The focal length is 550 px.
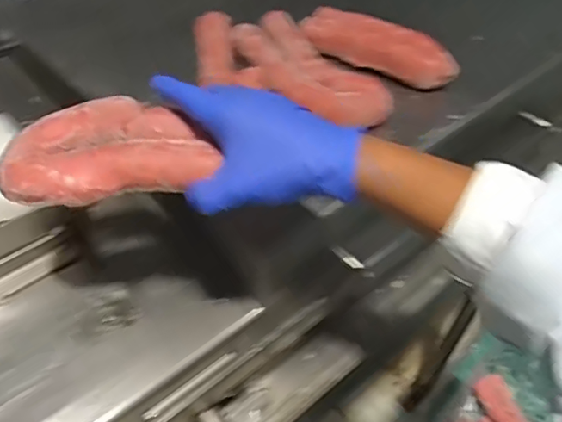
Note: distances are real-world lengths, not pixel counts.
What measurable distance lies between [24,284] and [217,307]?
0.189 metres

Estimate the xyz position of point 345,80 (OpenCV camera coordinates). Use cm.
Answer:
(7.0, -14.2, 59.6)

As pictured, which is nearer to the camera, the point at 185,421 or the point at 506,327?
the point at 506,327

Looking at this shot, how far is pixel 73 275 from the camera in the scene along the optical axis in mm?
545

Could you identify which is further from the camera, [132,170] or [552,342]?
[132,170]

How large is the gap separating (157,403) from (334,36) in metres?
0.458

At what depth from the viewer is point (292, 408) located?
0.564m

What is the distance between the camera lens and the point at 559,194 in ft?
1.112

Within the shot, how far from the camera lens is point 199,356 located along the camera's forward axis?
50.5 cm

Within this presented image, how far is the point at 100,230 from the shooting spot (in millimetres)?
590

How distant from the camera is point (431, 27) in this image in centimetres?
164.3

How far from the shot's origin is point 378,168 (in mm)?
333

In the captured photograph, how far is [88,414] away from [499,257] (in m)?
0.354

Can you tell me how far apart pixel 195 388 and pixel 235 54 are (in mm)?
384

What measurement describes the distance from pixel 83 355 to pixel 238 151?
0.260 m

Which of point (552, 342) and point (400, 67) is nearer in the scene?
point (552, 342)

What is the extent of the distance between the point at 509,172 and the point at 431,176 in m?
0.055

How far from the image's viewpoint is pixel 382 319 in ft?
2.151

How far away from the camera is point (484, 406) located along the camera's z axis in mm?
921

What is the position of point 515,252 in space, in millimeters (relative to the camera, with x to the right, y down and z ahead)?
(142, 25, 334)

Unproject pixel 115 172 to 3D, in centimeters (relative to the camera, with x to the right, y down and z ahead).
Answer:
(-11.6, -2.7, 38.1)

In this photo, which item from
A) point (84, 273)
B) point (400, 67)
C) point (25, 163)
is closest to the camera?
point (25, 163)

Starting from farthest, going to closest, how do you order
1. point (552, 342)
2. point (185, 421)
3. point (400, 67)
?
point (400, 67)
point (185, 421)
point (552, 342)
